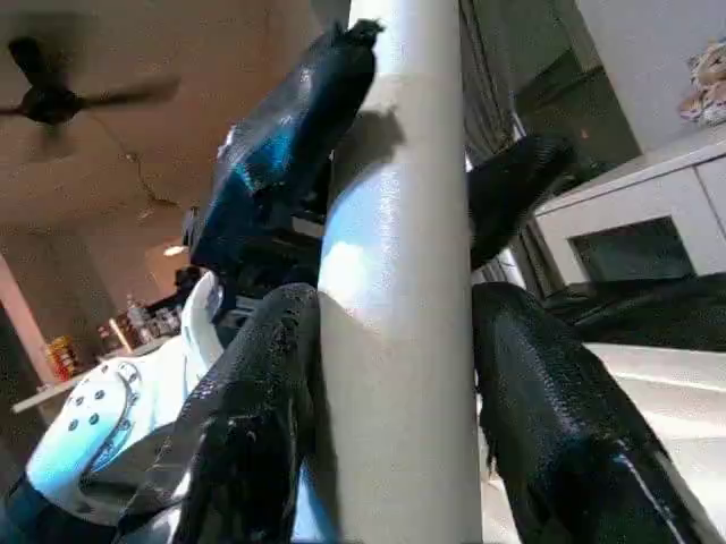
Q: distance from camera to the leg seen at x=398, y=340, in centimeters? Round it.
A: 9 centimeters.
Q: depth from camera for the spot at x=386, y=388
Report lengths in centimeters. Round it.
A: 9 centimeters.
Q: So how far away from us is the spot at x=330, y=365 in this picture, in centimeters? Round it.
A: 9 centimeters.
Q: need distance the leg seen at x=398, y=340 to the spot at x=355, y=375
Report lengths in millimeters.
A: 11 millimeters.
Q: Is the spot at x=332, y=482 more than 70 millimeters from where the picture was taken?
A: Yep.
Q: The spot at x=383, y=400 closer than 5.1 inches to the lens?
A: Yep.
